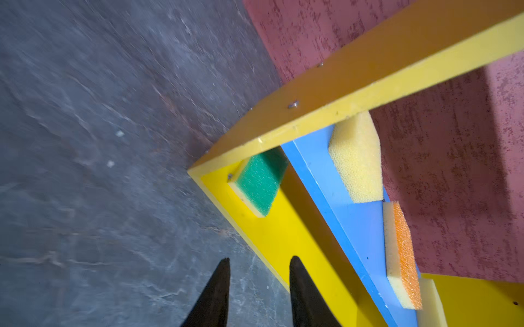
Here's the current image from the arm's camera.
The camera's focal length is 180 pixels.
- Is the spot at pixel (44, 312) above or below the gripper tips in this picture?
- below
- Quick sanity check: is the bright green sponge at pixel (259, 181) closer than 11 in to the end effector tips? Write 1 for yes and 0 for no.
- 1
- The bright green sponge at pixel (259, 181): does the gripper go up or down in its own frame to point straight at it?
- down
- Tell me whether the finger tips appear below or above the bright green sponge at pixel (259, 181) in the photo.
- below
